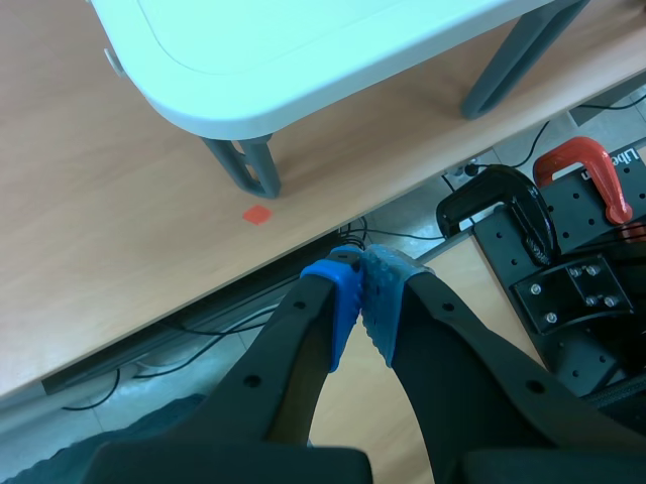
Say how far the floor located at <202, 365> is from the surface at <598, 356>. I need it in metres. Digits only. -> 1.00
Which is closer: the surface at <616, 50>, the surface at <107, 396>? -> surface at <616, 50>
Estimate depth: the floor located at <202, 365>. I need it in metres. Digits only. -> 1.13
